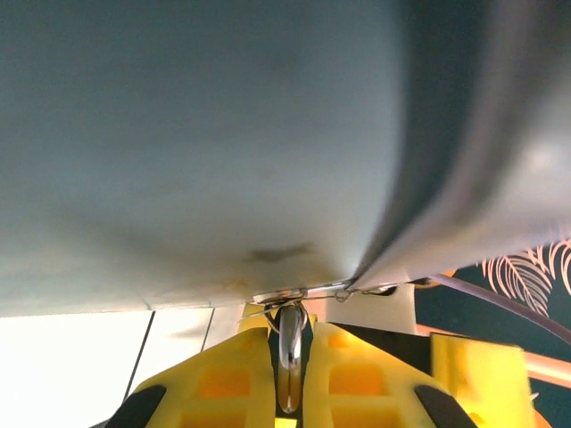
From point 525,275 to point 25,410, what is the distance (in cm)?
79.5

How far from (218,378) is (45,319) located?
0.096m

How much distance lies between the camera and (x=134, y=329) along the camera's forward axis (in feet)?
0.615

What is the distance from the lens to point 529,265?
68.7cm

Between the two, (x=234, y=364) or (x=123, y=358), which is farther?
(x=123, y=358)

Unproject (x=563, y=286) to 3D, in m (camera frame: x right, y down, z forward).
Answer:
(0.534, 0.135, 0.666)

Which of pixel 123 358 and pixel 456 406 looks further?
pixel 123 358

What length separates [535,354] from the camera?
25.19 inches

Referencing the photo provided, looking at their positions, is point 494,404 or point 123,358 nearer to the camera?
point 494,404

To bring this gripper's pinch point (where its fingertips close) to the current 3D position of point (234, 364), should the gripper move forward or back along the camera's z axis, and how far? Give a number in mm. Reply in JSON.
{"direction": "back", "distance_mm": 22}

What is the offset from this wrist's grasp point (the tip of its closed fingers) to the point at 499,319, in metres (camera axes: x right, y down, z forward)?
(0.410, 0.164, 0.574)

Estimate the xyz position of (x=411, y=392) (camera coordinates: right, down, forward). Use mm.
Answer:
(22, 31, 61)

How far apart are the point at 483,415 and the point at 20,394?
151mm

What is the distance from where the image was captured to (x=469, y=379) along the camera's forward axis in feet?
0.315

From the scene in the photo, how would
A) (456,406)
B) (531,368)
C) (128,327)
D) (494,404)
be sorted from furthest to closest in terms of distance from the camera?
1. (531,368)
2. (128,327)
3. (494,404)
4. (456,406)

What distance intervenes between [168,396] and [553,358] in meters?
0.800

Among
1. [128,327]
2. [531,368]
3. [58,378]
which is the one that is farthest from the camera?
[531,368]

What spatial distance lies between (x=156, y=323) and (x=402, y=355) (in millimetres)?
139

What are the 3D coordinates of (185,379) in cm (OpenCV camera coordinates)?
(-1.9, 3.1, 6.6)

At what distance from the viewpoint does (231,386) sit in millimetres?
68

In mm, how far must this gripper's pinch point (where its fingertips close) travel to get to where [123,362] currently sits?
131

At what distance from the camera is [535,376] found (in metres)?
0.630

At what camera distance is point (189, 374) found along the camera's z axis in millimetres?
67

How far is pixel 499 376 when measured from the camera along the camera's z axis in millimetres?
104

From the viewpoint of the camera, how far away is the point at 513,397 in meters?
0.104

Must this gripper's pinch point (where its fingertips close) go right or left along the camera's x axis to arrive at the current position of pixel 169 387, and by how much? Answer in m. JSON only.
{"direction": "left", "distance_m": 0.022}

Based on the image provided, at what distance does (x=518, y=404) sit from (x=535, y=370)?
27.26 inches
